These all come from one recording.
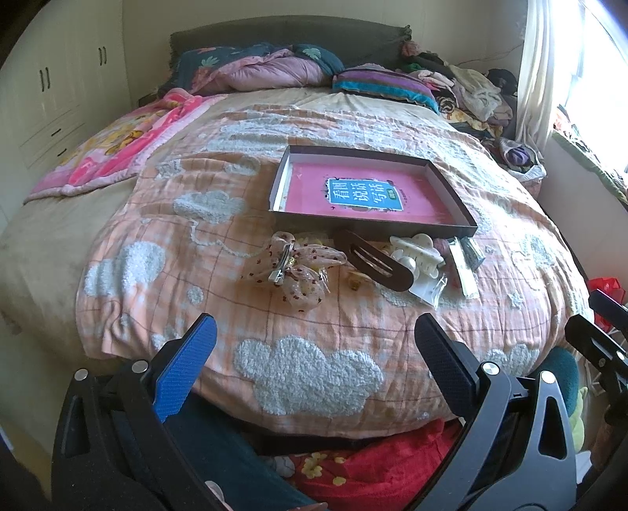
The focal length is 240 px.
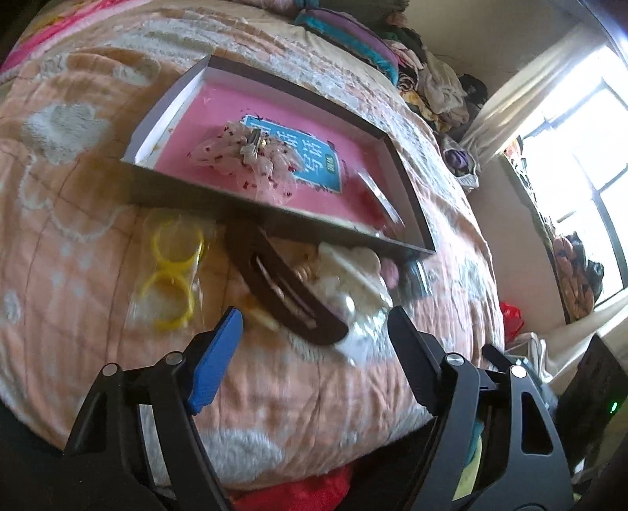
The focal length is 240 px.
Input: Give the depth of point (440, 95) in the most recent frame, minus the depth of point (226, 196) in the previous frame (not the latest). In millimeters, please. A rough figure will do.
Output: 910 mm
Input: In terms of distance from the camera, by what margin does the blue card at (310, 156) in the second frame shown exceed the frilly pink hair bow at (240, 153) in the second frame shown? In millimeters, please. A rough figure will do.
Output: 88 mm
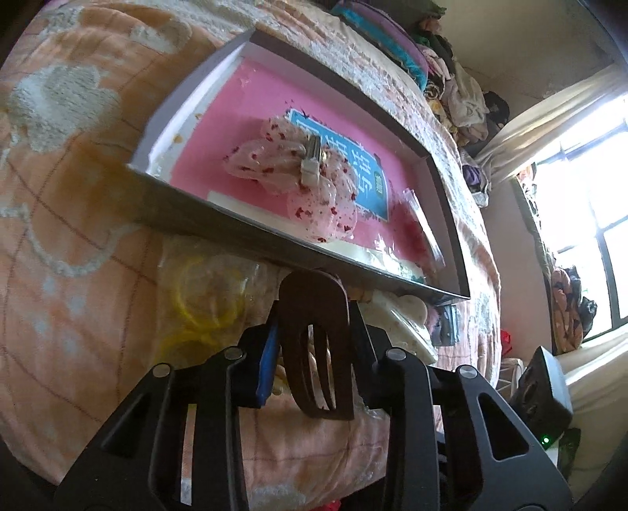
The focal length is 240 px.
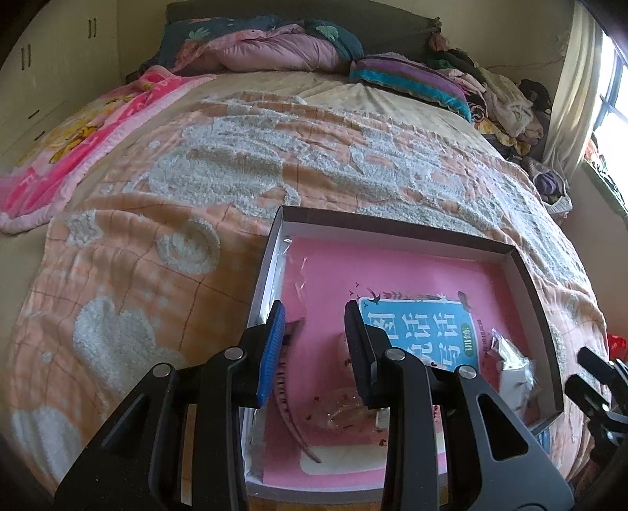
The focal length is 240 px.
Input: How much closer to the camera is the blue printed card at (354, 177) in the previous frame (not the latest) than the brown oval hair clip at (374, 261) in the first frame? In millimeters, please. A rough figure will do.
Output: 92 mm
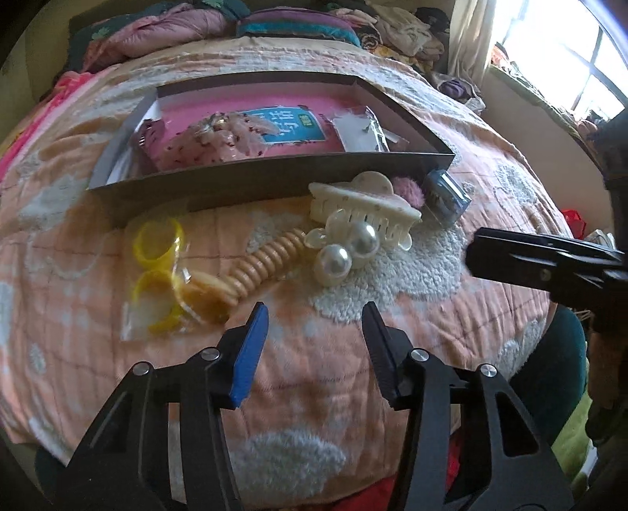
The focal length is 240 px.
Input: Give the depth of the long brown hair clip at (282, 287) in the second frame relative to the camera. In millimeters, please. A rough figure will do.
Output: 148 mm
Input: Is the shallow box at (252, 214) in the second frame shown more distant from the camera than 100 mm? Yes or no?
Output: Yes
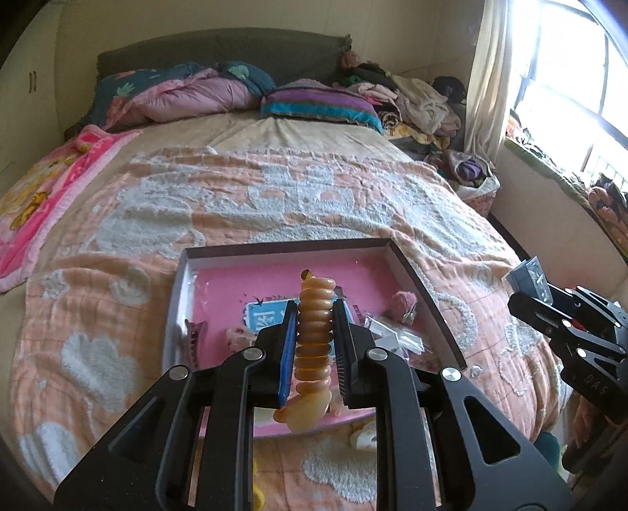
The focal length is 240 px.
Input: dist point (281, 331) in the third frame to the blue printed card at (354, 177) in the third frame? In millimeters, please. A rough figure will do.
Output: 127 mm
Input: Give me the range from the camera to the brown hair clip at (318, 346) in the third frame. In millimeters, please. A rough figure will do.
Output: 105 mm
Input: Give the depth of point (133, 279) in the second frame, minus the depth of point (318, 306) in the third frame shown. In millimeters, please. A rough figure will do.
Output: 24 mm
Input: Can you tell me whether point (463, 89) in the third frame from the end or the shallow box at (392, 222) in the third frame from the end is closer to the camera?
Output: The shallow box at (392, 222) in the third frame from the end
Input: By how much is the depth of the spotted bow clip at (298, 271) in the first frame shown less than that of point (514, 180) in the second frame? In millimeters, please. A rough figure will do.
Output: 1019 mm
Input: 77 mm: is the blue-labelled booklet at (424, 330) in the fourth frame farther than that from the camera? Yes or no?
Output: Yes
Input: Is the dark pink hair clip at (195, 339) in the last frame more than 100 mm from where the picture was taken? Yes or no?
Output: Yes
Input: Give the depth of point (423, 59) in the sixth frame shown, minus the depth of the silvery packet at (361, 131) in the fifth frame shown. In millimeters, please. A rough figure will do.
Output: 1383 mm
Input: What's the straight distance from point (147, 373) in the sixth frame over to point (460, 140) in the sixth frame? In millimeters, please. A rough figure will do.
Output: 2082 mm
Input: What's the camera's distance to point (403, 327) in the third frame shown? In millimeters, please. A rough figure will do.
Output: 156 mm
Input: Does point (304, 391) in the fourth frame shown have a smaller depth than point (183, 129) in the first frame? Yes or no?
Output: Yes
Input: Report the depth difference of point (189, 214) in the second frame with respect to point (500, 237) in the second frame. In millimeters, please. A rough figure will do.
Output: -1182 mm
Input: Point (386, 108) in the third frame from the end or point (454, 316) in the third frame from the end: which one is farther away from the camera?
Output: Point (386, 108) in the third frame from the end
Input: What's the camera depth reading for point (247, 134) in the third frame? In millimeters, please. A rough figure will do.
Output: 159 mm
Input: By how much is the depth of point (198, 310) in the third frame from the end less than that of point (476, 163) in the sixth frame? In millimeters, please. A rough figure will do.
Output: 1103 mm
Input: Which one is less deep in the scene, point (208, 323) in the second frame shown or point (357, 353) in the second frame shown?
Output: Point (208, 323) in the second frame shown
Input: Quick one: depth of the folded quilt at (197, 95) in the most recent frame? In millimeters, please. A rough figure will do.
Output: 893 mm
